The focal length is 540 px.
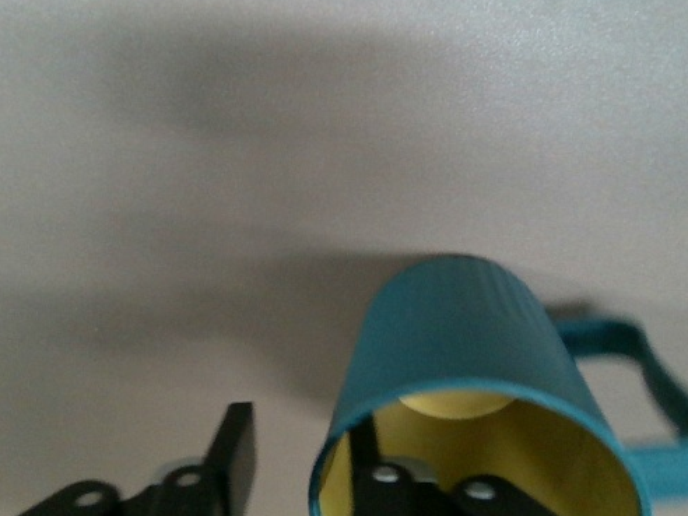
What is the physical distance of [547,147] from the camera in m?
0.194

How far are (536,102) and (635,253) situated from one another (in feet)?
0.229

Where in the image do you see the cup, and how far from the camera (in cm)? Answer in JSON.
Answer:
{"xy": [478, 421], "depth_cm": 22.6}

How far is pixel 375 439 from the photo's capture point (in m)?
0.138

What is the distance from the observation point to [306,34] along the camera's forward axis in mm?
188

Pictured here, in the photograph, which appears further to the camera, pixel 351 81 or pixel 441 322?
pixel 351 81

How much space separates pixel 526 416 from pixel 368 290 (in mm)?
78

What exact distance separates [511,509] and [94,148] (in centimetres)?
19.3

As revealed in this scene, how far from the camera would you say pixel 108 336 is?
0.245m

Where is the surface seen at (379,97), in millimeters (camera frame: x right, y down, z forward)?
(13, -58, 193)

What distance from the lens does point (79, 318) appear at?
24.3 centimetres

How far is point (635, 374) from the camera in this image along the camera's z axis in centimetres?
22.5

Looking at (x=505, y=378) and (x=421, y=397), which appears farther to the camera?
(x=421, y=397)

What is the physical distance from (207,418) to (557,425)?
0.503ft

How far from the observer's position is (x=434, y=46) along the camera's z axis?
0.185m

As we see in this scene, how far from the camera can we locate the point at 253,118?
7.92 inches

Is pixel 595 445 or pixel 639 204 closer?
pixel 595 445

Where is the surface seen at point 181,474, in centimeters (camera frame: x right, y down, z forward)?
(-3.6, 4.7, 12.0)
